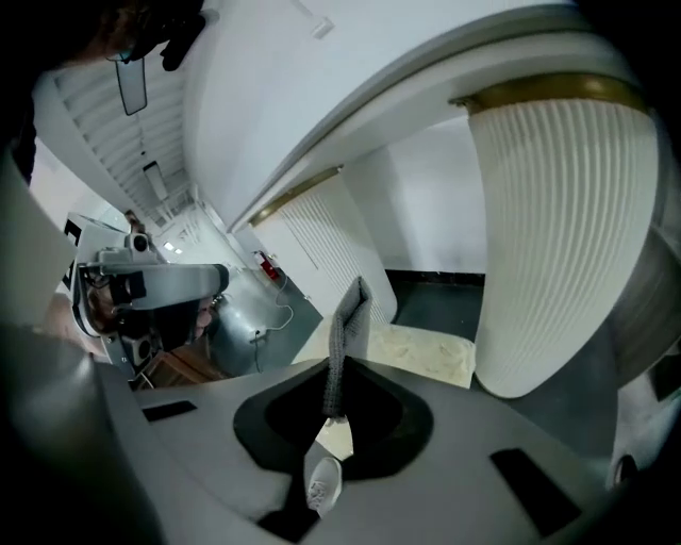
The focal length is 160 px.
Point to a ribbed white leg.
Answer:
(553, 233)

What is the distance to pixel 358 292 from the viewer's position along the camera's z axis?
0.124 m

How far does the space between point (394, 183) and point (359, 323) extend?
710mm

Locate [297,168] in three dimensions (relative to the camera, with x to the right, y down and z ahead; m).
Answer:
(-0.063, -0.157, 0.209)

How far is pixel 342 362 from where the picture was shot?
9.5 cm

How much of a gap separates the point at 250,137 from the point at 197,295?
1.285 m

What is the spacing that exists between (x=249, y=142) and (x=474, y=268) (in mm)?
1574

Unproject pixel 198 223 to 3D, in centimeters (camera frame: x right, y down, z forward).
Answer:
(-395.1, -144.1, 349.5)

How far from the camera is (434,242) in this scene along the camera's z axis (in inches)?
27.84

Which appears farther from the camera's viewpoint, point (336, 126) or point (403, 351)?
point (403, 351)

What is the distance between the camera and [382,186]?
0.671m

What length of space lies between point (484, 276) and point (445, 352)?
70.7 cm

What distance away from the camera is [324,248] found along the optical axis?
1.680 ft

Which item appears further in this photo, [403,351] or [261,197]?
[261,197]

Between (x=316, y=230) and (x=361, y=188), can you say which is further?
(x=361, y=188)

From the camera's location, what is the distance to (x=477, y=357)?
394 mm

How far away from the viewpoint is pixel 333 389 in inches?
3.65

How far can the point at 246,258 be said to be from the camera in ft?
10.382
